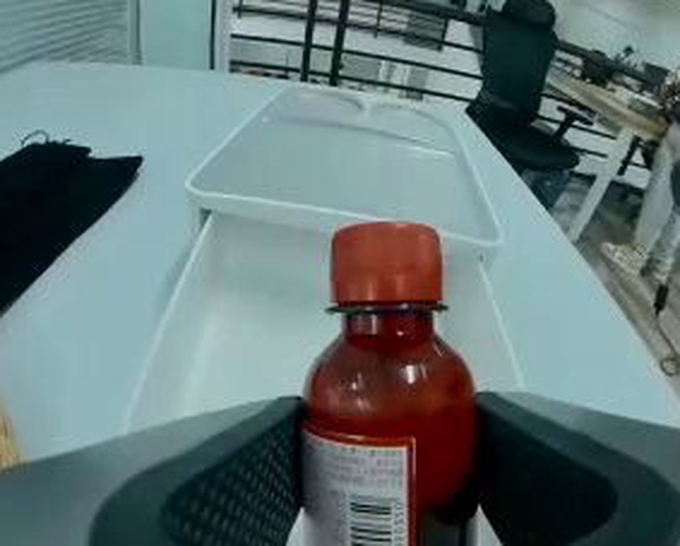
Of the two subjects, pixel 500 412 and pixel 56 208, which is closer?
pixel 500 412

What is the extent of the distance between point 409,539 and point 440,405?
0.03 metres

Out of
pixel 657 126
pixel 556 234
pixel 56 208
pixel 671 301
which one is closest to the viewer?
pixel 56 208

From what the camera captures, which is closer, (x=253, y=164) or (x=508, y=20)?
(x=253, y=164)

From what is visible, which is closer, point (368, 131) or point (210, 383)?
point (210, 383)

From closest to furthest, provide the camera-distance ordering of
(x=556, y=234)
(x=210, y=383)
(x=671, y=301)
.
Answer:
(x=210, y=383) < (x=556, y=234) < (x=671, y=301)

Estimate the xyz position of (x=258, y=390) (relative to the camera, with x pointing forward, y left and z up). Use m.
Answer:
(0.196, 0.045, -0.064)

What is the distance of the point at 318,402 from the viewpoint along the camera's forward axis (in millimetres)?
86

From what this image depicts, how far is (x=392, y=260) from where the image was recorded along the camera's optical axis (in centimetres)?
8.6

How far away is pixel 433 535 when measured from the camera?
0.08m

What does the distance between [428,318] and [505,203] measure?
15.18 inches

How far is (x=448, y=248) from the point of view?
21.0 cm

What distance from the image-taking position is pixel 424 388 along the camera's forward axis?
8.1 cm

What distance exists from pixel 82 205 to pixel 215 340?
202mm

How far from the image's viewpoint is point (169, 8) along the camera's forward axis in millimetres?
1184

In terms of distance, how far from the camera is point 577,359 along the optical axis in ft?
0.80

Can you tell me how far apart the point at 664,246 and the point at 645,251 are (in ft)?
0.43

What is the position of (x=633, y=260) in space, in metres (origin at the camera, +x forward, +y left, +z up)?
(1.707, -1.672, 0.025)

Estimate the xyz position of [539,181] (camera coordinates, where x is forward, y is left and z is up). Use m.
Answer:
(1.999, -1.235, 0.549)

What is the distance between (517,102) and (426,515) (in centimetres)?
205.3

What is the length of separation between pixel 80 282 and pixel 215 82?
0.51m

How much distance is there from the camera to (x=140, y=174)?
35.0cm

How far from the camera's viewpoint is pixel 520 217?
39.3 centimetres
